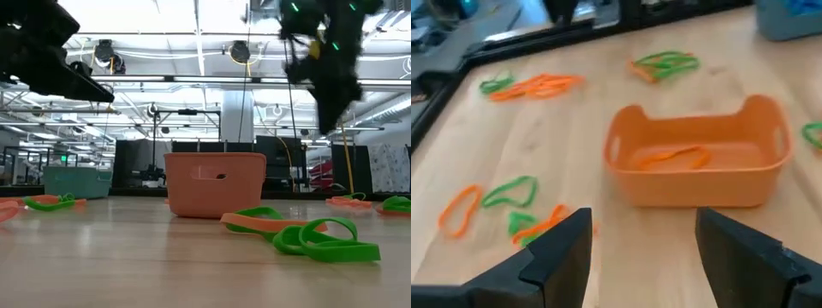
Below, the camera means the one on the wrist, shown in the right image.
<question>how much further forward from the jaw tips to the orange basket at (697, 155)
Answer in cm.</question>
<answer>Estimated 21.3 cm.</answer>
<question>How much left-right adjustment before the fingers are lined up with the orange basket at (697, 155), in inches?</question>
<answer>2.8 in right, roughly.</answer>
